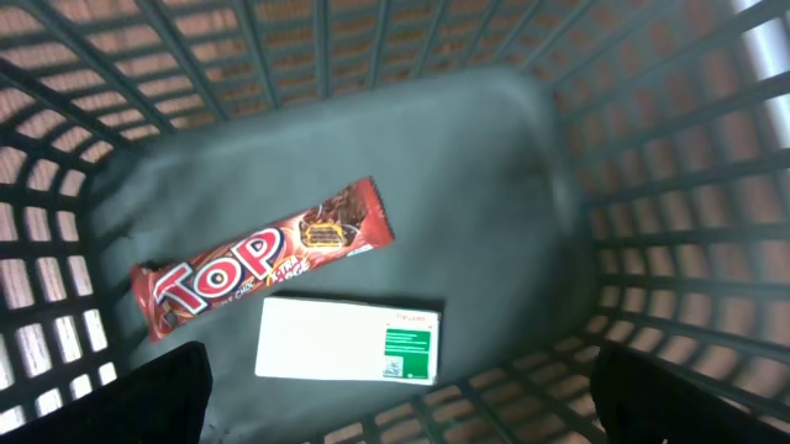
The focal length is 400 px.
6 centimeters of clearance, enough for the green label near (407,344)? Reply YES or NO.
YES.
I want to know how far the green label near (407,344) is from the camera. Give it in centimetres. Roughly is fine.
28 centimeters.
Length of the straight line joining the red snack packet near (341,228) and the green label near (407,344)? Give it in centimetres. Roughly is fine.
10 centimeters.
